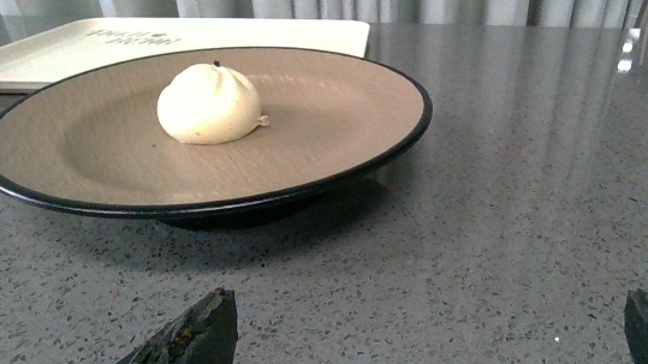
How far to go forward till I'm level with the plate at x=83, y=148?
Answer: 158mm
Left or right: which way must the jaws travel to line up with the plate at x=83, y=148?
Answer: Left
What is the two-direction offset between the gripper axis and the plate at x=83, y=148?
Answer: Left 169mm, down 36mm
